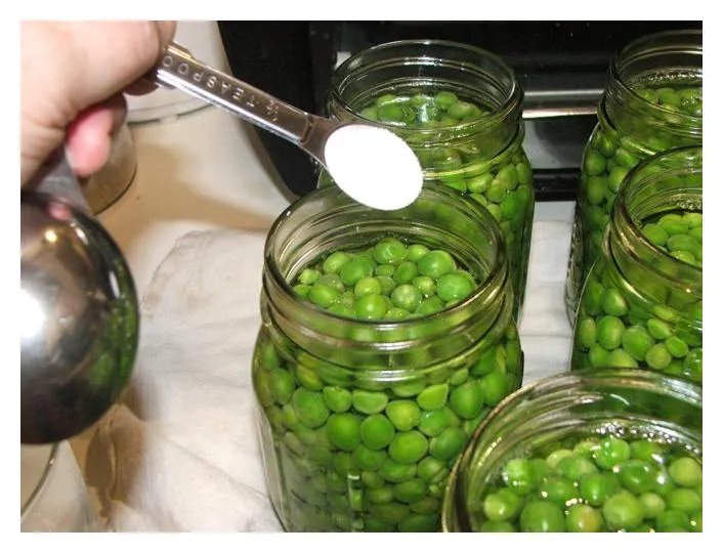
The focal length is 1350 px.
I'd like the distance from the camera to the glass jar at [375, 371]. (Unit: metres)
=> 0.400
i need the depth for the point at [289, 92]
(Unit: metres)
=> 0.554
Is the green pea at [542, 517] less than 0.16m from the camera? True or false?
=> false
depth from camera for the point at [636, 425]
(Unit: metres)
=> 0.402
